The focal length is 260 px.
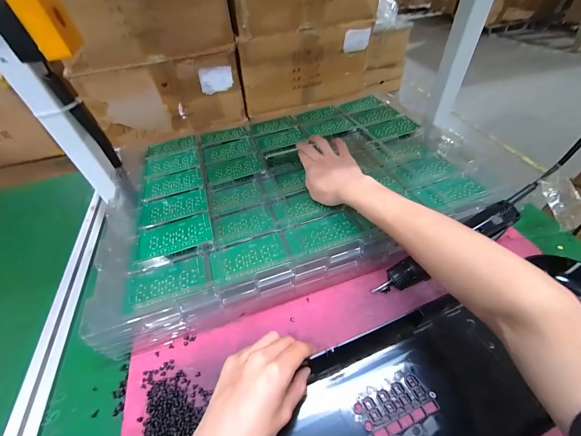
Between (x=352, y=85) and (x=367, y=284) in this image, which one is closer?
(x=367, y=284)

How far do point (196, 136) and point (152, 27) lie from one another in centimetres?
44.1

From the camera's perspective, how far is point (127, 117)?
91.7cm

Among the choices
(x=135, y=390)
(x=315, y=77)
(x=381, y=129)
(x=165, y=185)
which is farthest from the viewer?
(x=315, y=77)

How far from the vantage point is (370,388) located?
30.5cm

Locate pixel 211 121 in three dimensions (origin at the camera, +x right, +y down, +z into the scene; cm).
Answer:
(-31.1, -37.8, 103.1)

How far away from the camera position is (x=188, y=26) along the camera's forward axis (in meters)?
0.789

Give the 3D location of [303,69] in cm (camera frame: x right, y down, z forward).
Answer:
(5.0, -56.4, 99.4)

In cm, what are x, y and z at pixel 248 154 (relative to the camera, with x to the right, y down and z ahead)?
(-8.6, -13.1, 54.3)

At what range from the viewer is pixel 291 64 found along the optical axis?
0.966m

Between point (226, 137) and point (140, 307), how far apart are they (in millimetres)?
396

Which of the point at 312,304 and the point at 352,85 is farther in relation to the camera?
the point at 352,85

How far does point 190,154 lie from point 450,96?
1.919 feet

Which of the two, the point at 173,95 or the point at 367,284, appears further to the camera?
the point at 173,95

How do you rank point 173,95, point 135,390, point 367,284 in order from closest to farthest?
point 135,390 < point 367,284 < point 173,95

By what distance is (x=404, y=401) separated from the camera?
29.3 centimetres

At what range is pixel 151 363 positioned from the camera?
0.340m

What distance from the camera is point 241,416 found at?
0.747 feet

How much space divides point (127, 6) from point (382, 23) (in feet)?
6.219

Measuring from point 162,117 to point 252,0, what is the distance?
484 mm

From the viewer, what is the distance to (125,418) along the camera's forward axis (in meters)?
0.303

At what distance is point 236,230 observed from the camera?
41.9 cm

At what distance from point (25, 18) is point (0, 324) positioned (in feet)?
2.557
